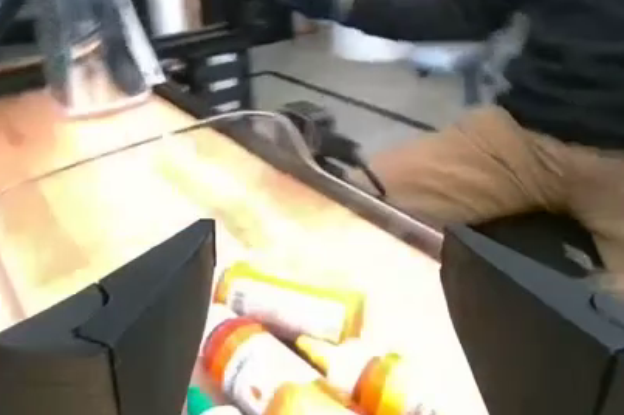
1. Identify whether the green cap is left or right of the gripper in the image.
left
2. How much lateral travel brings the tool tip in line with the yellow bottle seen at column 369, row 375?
right by 3.3 cm
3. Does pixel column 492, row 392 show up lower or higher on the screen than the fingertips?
lower
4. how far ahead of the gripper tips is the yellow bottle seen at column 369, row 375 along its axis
9.2 cm
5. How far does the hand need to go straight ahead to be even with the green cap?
9.6 cm
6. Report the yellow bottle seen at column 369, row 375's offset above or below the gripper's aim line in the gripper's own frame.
down by 12.4 cm
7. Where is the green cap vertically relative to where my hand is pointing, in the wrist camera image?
down by 14.5 cm
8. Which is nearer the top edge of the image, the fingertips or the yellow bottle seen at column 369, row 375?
the fingertips
